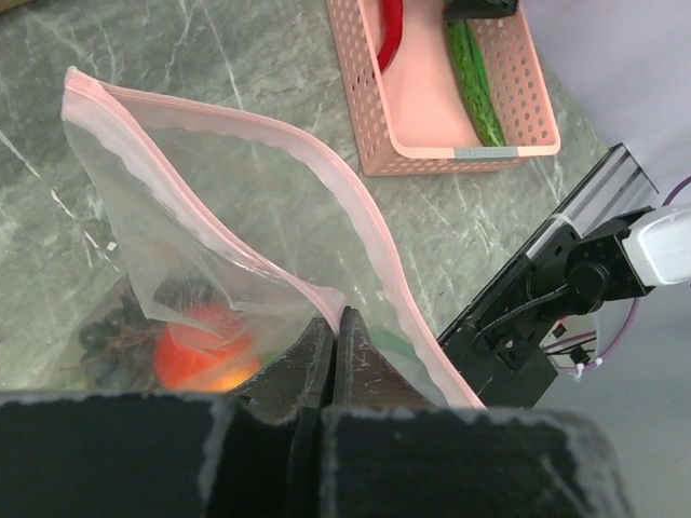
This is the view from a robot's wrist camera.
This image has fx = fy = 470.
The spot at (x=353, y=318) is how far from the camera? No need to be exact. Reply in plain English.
The z-distance from the camera to the spot at (x=353, y=318) is 5 inches.
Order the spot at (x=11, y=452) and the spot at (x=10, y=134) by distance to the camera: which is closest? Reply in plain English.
In the depth comparison of the spot at (x=11, y=452) and the spot at (x=10, y=134), the closer one is the spot at (x=11, y=452).
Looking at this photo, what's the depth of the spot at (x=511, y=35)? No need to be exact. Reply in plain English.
Measured from the camera, the spot at (x=511, y=35) is 21 inches away.
